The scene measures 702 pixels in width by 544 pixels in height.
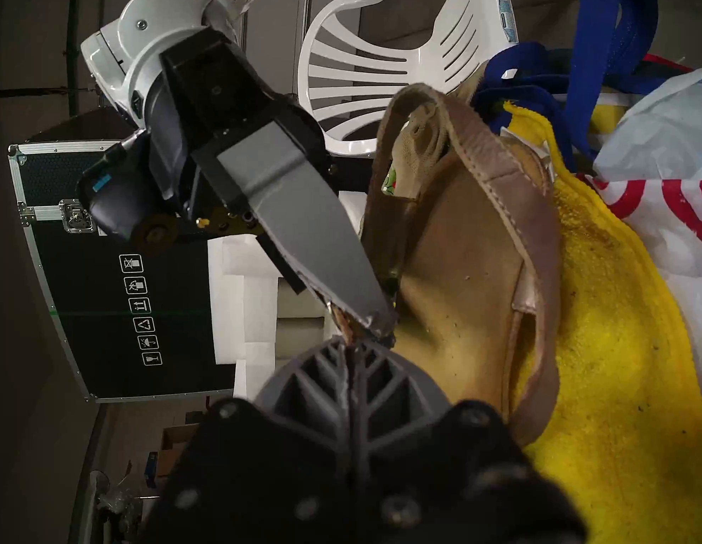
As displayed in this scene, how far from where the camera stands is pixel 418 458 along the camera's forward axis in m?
0.064

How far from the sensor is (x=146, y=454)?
260.2 cm

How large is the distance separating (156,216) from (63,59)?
348.3 cm

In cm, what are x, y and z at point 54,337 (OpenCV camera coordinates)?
(-287.2, 66.5, 297.1)

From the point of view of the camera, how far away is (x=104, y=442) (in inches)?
101.71

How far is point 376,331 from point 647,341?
0.092 metres

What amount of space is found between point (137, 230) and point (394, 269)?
0.126 metres

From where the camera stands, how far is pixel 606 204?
0.126 metres

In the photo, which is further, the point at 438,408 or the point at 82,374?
the point at 82,374

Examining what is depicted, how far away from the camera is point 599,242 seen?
5.08 inches

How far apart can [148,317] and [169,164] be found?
4.159 feet

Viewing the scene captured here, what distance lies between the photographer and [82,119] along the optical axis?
42.14 inches

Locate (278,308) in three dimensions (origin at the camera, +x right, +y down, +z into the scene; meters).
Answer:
(-0.247, 0.127, 1.191)

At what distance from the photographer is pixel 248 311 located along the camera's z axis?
91.1 centimetres

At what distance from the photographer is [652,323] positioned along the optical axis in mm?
103

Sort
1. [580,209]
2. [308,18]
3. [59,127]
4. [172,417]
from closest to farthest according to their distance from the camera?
[580,209], [59,127], [308,18], [172,417]

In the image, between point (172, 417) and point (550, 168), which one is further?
point (172, 417)

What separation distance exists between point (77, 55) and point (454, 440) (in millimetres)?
3598

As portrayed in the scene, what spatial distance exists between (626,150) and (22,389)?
393.9 centimetres

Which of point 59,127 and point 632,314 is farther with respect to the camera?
point 59,127

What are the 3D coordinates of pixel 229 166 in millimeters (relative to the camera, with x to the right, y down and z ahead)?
(-41, -36, 114)

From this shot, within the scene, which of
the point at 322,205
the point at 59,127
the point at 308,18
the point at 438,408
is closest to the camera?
the point at 438,408

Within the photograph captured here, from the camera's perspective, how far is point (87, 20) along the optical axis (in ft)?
7.153
